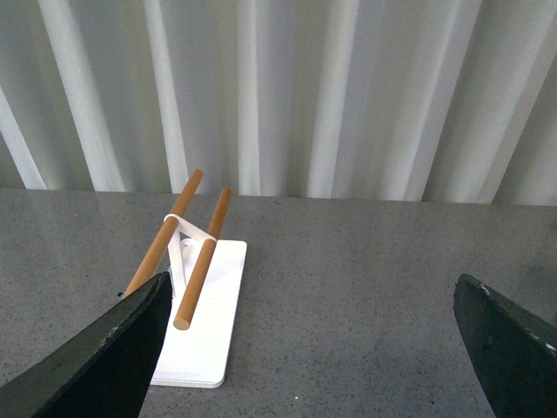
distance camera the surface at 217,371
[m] 0.374 meters
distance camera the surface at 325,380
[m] 0.375 meters
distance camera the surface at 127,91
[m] 0.640 meters
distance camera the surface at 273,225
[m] 0.633 meters
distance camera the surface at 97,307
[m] 0.451 meters
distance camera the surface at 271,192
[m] 0.728 meters
